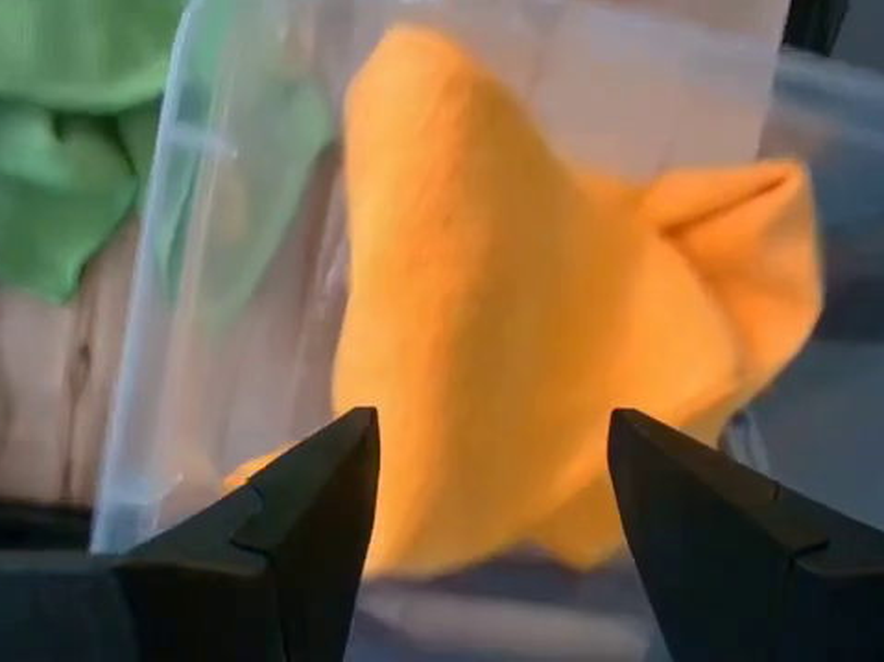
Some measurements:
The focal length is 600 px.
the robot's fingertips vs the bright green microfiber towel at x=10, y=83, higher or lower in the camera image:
lower
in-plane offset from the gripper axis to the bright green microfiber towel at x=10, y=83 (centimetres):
16.5 to the left, then 6.8 up
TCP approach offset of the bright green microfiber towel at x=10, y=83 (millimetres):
129
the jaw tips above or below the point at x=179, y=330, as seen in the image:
below
